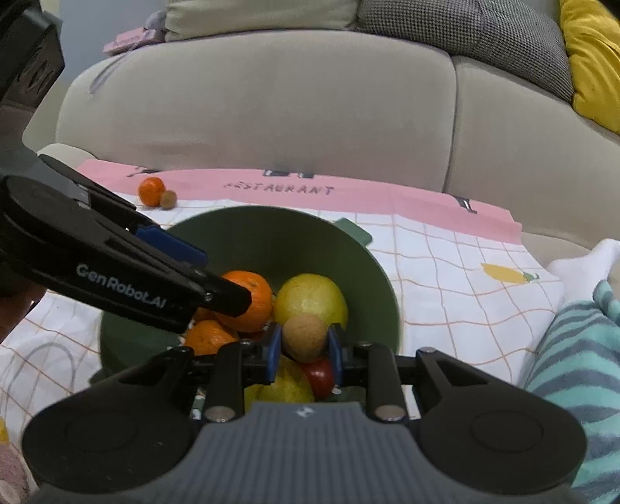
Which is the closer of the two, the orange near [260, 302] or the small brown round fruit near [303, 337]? The small brown round fruit.
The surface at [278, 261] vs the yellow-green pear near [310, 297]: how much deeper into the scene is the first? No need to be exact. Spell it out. Six centimetres.
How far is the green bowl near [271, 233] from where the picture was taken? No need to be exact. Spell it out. Twenty-five centimetres.
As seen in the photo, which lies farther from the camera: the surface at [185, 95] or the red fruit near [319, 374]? The surface at [185, 95].
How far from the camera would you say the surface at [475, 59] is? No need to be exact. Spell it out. Thirty-nine centimetres.
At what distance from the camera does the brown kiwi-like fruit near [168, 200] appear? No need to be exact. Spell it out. Thirty-eight centimetres.
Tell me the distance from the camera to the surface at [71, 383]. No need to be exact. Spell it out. Eighteen centimetres.
